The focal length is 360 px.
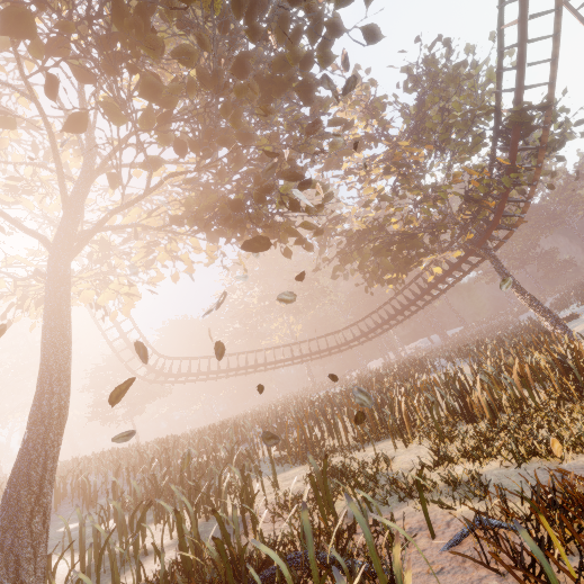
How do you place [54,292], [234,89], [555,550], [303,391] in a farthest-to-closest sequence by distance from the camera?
[303,391]
[54,292]
[234,89]
[555,550]

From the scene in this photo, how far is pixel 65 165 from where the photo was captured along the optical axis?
11.9 metres

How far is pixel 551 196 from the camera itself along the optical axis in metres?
60.1

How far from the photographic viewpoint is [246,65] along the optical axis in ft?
17.1

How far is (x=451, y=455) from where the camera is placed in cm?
722

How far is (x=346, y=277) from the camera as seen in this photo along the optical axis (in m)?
22.5

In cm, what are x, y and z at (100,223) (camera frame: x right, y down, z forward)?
(-343, -124, 620)

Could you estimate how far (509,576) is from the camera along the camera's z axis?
3530mm

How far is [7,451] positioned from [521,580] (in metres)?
91.3

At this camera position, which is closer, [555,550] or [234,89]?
[555,550]

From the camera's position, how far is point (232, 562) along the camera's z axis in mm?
4379

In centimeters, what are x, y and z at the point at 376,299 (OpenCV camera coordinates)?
(1494, 121, 6584)

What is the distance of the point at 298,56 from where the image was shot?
18.0 ft

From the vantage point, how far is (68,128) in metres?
4.49

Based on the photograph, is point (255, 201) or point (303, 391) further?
point (303, 391)

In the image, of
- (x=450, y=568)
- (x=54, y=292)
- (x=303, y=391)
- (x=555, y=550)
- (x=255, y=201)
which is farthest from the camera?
(x=303, y=391)

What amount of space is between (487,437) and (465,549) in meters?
4.36

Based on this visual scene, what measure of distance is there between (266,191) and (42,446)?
585cm

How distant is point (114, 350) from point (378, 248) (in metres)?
19.6

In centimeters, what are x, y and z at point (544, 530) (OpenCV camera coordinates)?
(267, 253, 412)

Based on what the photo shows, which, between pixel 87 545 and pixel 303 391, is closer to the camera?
pixel 87 545

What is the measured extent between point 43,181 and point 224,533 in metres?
8.22

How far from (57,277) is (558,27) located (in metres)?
20.9
